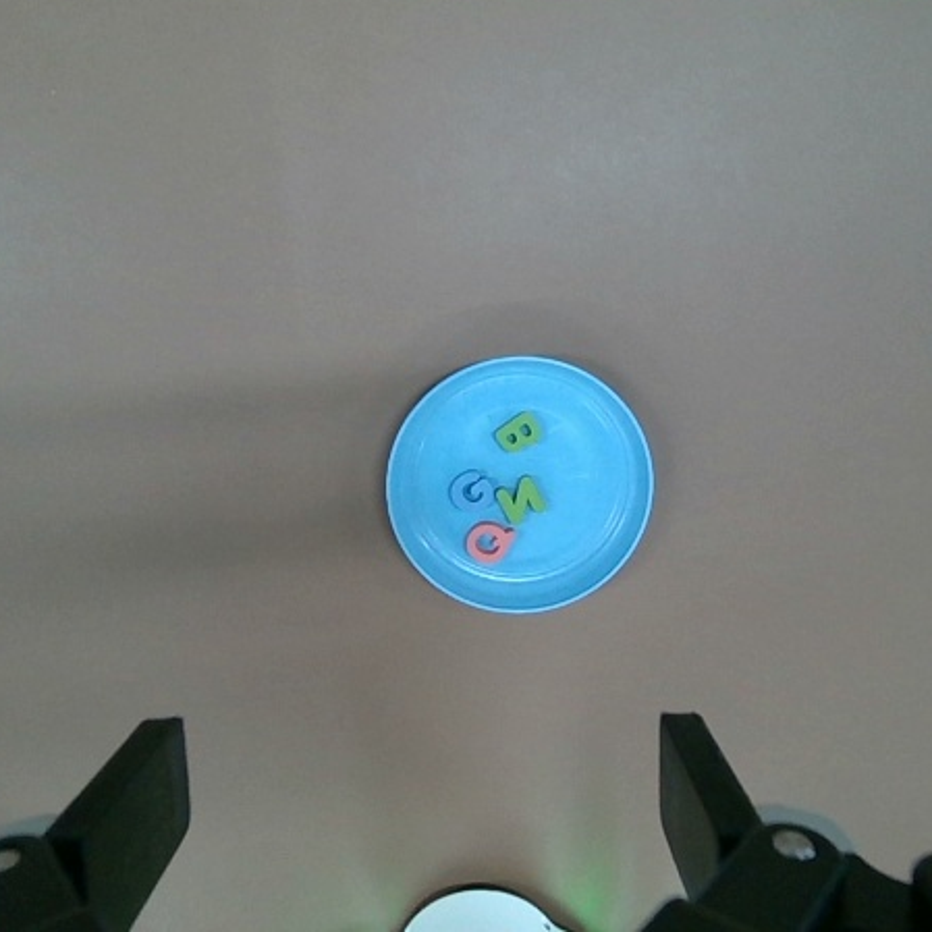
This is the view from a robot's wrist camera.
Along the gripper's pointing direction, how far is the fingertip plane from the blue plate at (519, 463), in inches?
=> 17.5 in
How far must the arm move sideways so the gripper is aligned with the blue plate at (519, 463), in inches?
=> 1.9 in right
